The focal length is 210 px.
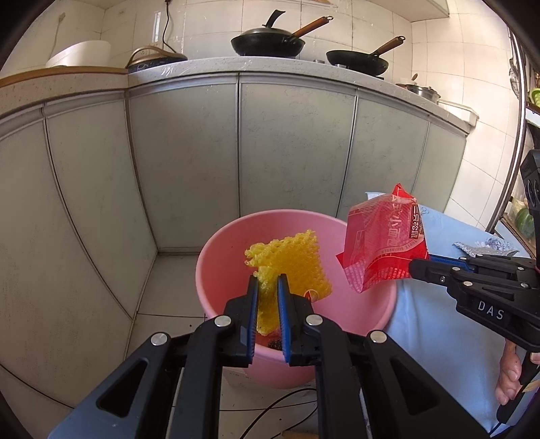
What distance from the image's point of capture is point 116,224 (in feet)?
1.662

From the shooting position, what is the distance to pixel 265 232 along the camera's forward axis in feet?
1.021

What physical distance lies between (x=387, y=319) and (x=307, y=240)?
0.111 metres

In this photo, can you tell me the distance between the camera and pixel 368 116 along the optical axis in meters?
0.603

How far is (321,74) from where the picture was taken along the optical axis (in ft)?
1.646

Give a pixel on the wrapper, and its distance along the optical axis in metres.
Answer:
(385, 246), 0.159 metres

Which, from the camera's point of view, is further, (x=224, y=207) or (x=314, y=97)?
(x=224, y=207)

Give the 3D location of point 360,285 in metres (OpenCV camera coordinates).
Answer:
(0.081, 0.049, 0.165)

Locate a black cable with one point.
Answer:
[265,410]

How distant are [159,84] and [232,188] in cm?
45.2

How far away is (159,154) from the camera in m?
0.602

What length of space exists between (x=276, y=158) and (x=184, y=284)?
0.579 m

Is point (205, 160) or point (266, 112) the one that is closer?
point (266, 112)

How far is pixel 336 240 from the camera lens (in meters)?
0.295

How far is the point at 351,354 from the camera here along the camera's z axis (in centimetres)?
6.3

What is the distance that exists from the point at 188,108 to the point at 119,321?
2.241ft

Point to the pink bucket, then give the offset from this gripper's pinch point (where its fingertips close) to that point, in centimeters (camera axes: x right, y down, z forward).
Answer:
[216, 270], offset (-6.1, 1.3, 10.6)

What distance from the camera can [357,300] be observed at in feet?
0.837

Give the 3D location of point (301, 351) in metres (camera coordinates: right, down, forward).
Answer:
(0.012, 0.044, 0.065)

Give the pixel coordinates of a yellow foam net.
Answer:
(290, 266)

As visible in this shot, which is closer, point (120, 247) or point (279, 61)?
point (279, 61)
